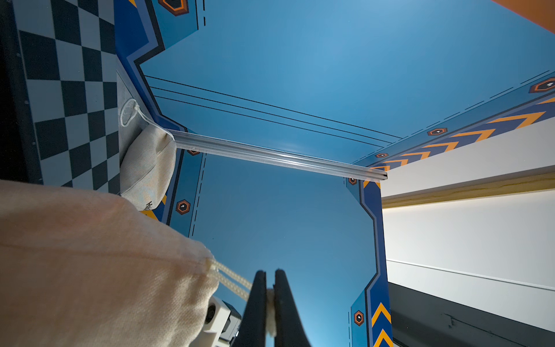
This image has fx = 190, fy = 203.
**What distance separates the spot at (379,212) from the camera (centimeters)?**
87.8 cm

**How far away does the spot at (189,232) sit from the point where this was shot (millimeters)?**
643 mm

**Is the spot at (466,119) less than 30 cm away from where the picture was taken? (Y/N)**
N

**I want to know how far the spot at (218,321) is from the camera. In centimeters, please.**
24.2 cm

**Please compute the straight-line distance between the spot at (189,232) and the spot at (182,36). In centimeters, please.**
52.3 cm

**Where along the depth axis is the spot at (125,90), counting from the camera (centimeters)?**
40.1 cm

